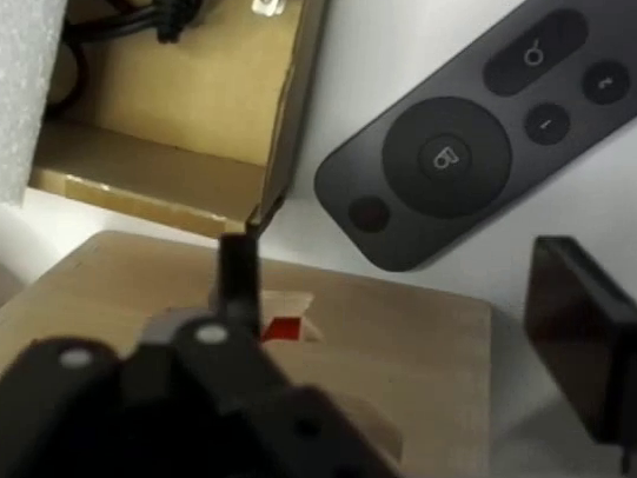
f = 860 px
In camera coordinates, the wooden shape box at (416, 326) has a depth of 269 mm.
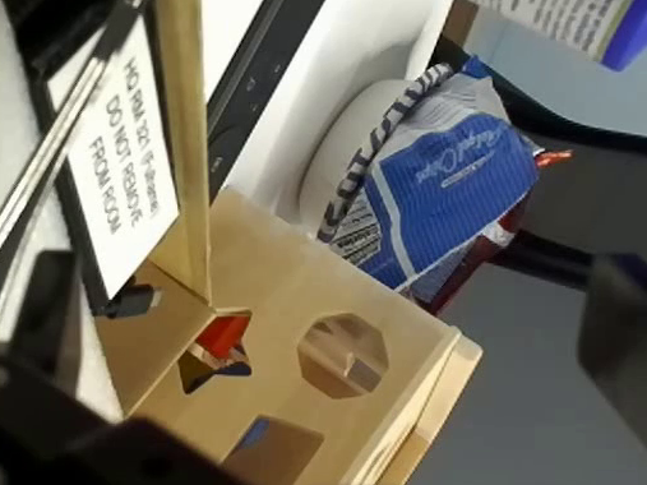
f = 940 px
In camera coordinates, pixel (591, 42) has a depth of 253 mm.
